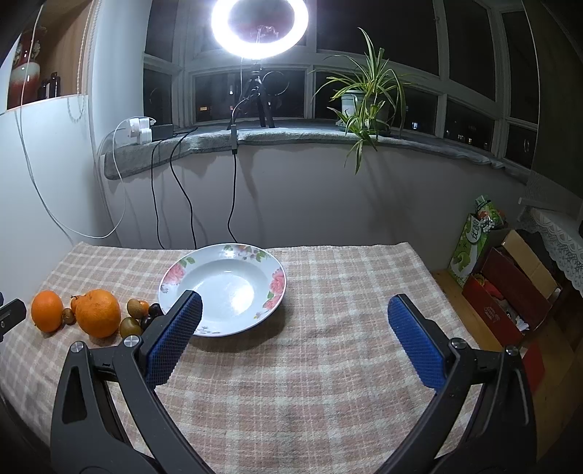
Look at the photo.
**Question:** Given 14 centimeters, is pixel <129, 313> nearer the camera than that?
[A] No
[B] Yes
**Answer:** [A]

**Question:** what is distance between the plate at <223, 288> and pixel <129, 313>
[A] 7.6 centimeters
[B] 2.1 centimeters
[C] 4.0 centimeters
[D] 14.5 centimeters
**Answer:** [D]

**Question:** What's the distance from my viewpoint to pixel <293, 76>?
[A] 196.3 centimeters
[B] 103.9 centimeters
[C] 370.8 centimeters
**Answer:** [B]

